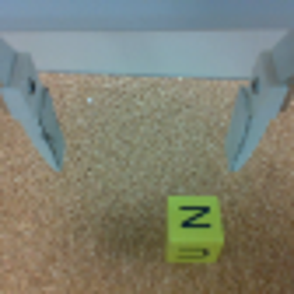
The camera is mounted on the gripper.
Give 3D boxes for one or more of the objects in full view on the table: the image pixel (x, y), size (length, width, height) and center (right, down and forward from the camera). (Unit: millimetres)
1. yellow letter cube: [194, 222], [37, 36, 33], [32, 59, 259] mm

